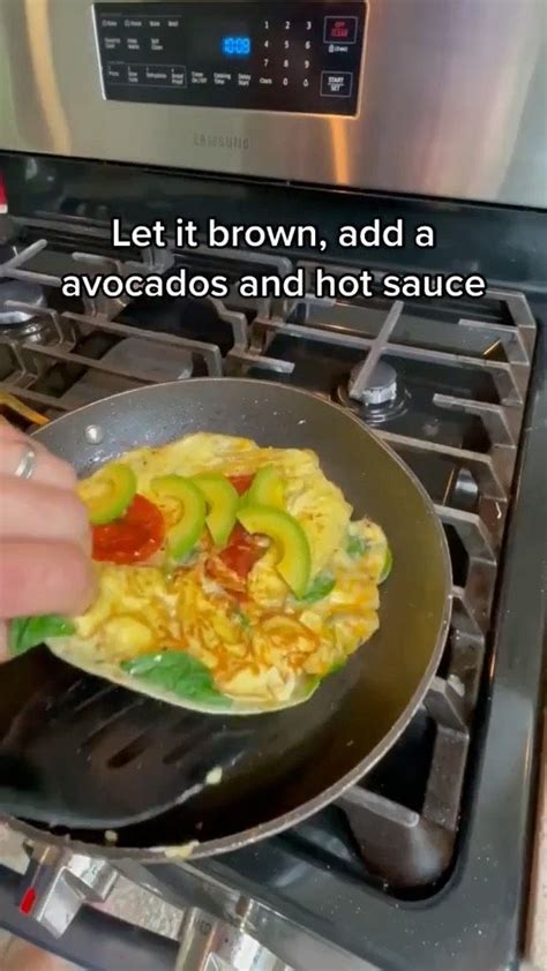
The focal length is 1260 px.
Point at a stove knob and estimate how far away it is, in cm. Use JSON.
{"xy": [62, 886], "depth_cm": 65.4}
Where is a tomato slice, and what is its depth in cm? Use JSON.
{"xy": [130, 534], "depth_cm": 76.9}
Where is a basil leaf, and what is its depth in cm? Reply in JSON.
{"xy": [177, 676], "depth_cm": 69.4}
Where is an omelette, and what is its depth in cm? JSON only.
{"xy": [224, 574], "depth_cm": 74.4}
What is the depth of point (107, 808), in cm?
64.3
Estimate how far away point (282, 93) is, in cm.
85.9
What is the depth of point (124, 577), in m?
0.740
